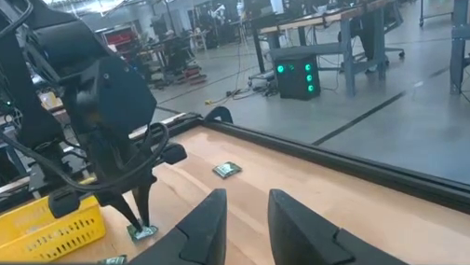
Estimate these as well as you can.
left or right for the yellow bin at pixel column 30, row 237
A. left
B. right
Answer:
A.
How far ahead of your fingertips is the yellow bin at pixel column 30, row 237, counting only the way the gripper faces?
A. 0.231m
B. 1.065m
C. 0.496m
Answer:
A.
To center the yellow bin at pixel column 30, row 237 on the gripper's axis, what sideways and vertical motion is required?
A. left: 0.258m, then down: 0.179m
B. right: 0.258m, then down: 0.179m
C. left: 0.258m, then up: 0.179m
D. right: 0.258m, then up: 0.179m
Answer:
A.
